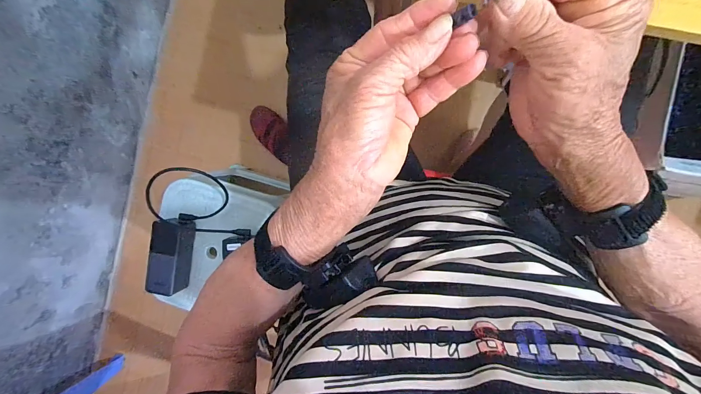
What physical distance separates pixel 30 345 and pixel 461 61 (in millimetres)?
1133

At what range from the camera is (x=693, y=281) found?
21.6 centimetres

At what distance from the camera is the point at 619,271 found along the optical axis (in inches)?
9.33

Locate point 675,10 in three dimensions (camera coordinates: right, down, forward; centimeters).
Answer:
(28.6, -16.5, 27.3)

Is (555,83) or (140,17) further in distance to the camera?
(140,17)

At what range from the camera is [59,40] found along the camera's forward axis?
664 mm

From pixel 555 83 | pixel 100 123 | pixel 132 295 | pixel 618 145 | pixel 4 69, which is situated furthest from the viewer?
pixel 132 295

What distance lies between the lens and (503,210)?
0.273 m

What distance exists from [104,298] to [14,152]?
1.600ft

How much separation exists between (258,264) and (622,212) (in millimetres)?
256

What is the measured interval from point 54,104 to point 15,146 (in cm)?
11.7

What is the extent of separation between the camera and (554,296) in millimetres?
217

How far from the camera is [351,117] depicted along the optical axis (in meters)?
0.181

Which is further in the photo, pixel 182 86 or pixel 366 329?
pixel 182 86

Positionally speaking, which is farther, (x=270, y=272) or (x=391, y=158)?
(x=270, y=272)

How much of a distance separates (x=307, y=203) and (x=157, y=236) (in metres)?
0.463

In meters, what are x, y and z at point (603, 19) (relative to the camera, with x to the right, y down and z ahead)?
(0.129, -0.091, 0.159)

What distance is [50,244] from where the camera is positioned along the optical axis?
2.466 ft

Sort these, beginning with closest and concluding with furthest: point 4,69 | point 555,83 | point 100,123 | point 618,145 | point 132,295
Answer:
point 555,83 → point 618,145 → point 4,69 → point 100,123 → point 132,295

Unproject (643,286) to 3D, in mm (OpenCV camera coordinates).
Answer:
(216, 66, 229)

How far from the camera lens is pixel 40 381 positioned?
0.808m

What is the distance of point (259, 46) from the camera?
848 millimetres

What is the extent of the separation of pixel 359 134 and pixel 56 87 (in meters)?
0.853
